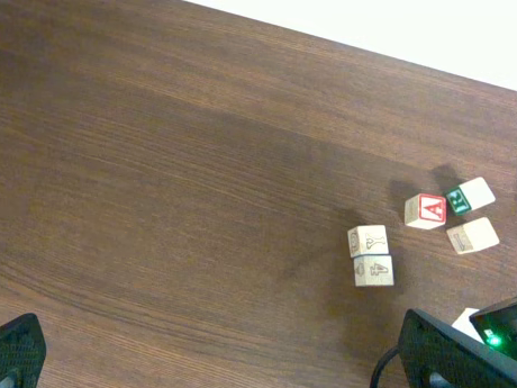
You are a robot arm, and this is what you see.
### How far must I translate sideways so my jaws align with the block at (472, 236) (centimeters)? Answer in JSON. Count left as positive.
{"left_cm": -26.7}

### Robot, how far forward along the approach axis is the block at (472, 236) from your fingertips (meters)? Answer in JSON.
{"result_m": 0.264}

